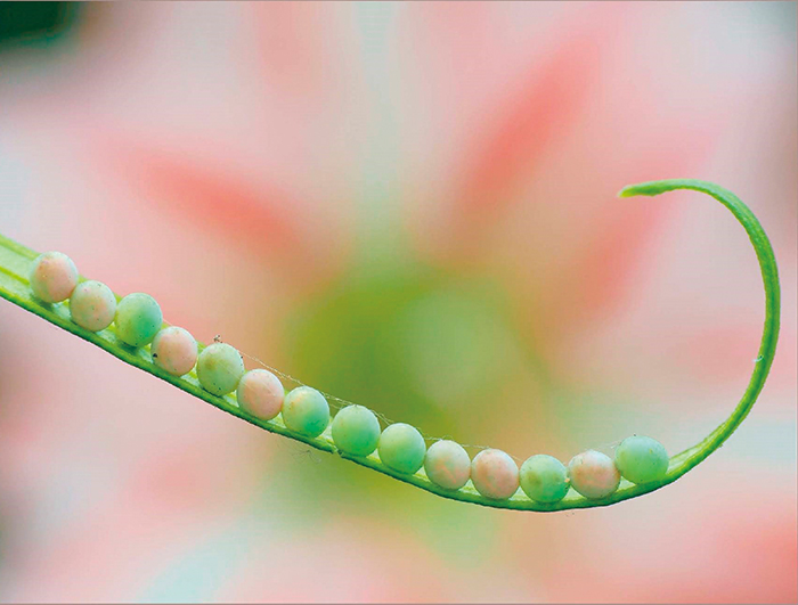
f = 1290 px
Measured from the camera, the pale pink round seed at (593,474) is forty-nine millimetres away.
The camera sees the point at (531,482) at a depth of forty-nine millimetres.
The point at (397,440) is at a depth of forty-nine millimetres.
Measured in 3D, the distance from the pale pink round seed at (593,474) to the row of round seed at (353,416) is nine millimetres.
The row of round seed at (353,416) has a depth from the camera of fifty millimetres.
The distance from the camera to the point at (218,367) comes out to fifty millimetres.
